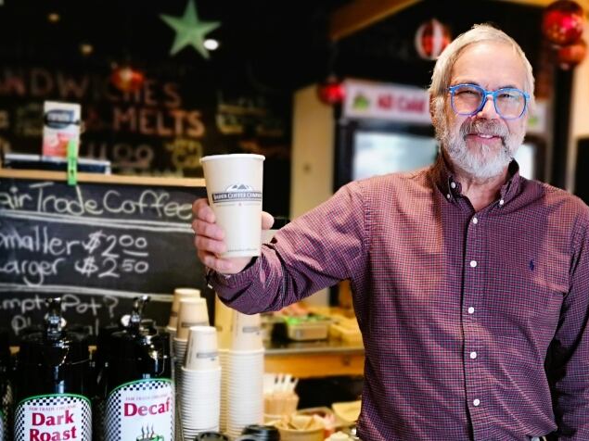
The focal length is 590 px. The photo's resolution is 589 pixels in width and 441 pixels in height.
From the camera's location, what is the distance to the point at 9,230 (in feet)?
6.94

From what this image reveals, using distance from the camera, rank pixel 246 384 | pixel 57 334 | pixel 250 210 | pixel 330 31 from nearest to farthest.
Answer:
pixel 250 210, pixel 57 334, pixel 246 384, pixel 330 31

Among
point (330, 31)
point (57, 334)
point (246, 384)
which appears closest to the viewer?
point (57, 334)

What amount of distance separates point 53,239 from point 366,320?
121 cm

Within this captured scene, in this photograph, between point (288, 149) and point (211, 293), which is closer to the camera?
point (211, 293)

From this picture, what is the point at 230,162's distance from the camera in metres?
1.17

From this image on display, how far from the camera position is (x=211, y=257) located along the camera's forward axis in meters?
1.27

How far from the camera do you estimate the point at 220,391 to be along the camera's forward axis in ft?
6.19

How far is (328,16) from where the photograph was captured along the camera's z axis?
5.37 metres

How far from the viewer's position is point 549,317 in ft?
5.18

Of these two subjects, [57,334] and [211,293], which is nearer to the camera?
[57,334]

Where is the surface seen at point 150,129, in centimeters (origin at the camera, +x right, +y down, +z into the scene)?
(-132, -84, 541)

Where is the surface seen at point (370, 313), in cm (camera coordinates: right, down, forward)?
(21, 26, 163)

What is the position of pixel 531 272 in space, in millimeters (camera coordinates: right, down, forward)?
(625, 138, 1566)

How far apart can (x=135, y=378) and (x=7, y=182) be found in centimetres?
101

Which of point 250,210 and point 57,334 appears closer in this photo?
point 250,210

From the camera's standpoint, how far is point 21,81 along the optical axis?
5035 millimetres

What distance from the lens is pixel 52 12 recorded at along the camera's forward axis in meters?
4.98

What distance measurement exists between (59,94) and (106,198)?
11.2ft

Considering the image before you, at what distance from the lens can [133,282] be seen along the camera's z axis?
220cm

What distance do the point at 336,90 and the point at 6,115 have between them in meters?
2.81

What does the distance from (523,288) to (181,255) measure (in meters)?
1.23

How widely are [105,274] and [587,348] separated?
1608 mm
